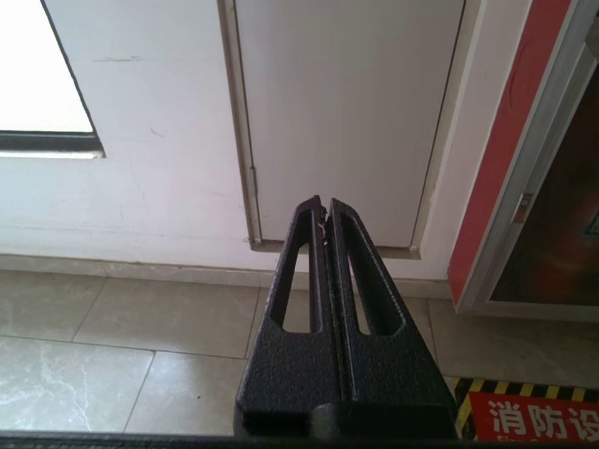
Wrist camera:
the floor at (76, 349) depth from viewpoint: 1.3 m
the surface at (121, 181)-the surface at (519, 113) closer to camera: the surface at (519, 113)
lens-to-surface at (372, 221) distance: 1.3 m
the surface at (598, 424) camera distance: 1.1 m
